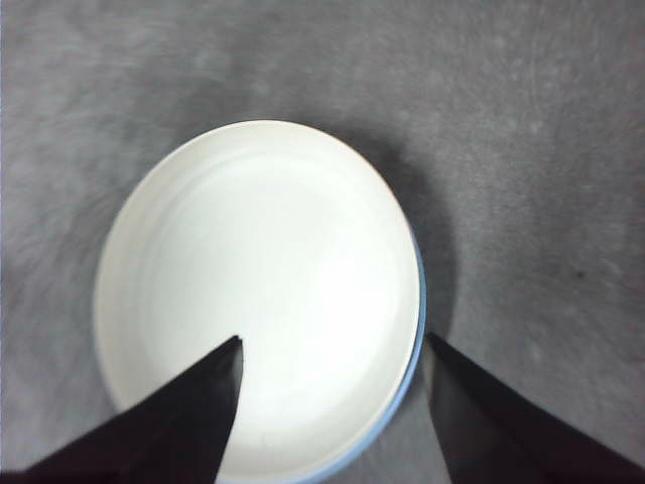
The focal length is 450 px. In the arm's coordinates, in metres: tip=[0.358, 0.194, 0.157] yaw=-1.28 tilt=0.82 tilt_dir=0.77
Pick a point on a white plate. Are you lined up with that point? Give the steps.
White plate: pixel (263, 273)
Going straight down, the gripper lands at: (443, 374)
Error right in the image ≈ -0.102 m
Error up in the image ≈ 0.060 m
Image right, in the arm's axes = (cos(yaw), sin(yaw)) = (cos(-1.28), sin(-1.28)) = (0.287, -0.958)
Image up, in the arm's axes = (-sin(yaw), cos(yaw)) = (0.958, 0.287)
Move = error right * image right + error up * image up = -0.102 * (0.287, -0.958) + 0.060 * (0.958, 0.287) = (0.028, 0.115) m
Target = tip + move = (0.358, 0.194) + (0.028, 0.115) = (0.386, 0.309) m
Distance to move = sqrt(0.028^2 + 0.115^2) = 0.118 m
Lined up (within 0.02 m)? 0.118 >= 0.02, so no
